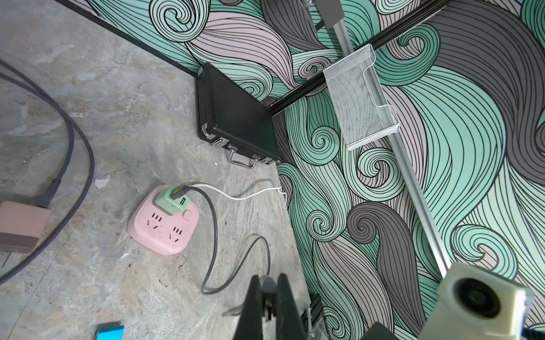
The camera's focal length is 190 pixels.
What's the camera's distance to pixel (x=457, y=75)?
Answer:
about 53.9 cm
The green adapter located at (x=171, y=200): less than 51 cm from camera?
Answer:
yes
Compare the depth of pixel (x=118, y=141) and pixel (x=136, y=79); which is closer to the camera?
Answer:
pixel (x=118, y=141)
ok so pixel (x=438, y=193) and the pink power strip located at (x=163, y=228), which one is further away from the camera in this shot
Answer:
pixel (x=438, y=193)
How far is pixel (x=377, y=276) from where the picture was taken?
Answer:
about 61.7 cm
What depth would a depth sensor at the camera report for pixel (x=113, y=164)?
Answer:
about 32.4 cm
